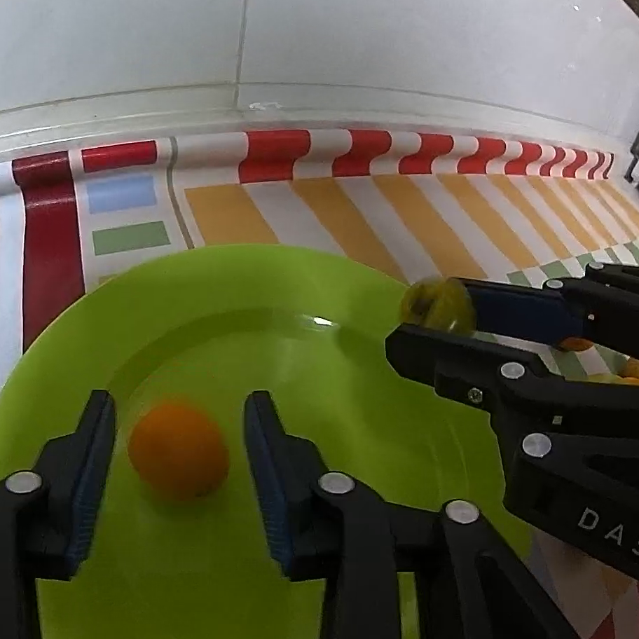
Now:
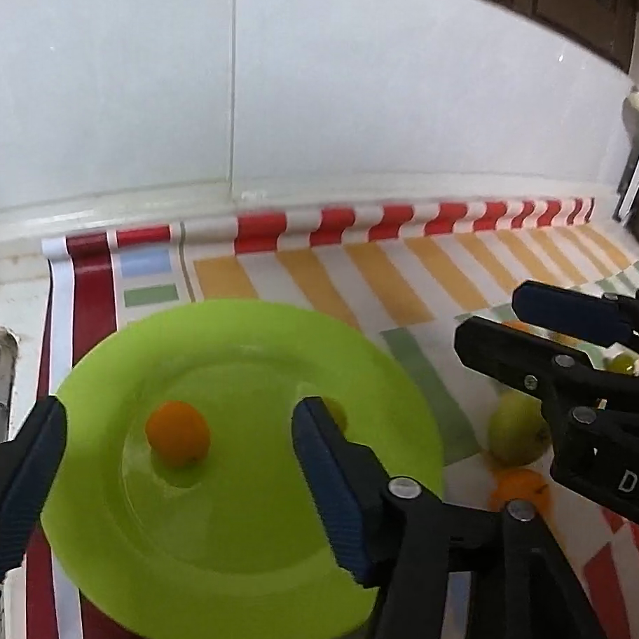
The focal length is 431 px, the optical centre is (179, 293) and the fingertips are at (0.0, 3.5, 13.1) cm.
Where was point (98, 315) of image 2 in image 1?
[58, 268]
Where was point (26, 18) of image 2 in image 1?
out of view
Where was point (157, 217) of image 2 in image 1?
[138, 132]
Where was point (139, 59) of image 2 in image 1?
out of view
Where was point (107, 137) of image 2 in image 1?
[69, 24]
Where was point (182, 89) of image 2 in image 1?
out of view
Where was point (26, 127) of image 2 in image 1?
out of view
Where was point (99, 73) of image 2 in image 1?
out of view
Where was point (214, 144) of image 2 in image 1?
[217, 36]
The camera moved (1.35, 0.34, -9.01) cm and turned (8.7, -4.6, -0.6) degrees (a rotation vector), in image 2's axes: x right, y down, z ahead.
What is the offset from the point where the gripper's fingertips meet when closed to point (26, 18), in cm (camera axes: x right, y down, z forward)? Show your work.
In image 1: out of view, so can't triangulate
Depth by eye ≈ 23.2 cm
Right of the camera ≈ -10.2 cm
Down from the camera ≈ -18.4 cm
Offset = (right, down, depth) - fingertips = (-10.2, -18.4, 23.2) - (0.0, 3.5, 13.1) = (-10.2, -21.9, 10.1) cm
Is that point where the fingertips would close? no
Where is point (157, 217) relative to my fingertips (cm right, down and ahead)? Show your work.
In image 1: (138, 132)
Lens distortion: too large to triangulate
Depth by eye ≈ 33.7 cm
Right of the camera = (x - centre x) * depth / focal length = (157 - 179) * 33.7 / 431 = -1.7 cm
Down from the camera = (y - centre y) * depth / focal length = (217 - 293) * 33.7 / 431 = -5.9 cm
Offset = (right, down, depth) - fingertips = (-1.7, -5.9, 33.7) - (0.0, 3.5, 13.1) = (-1.7, -9.4, 20.6) cm
Is that point where the fingertips would close? no
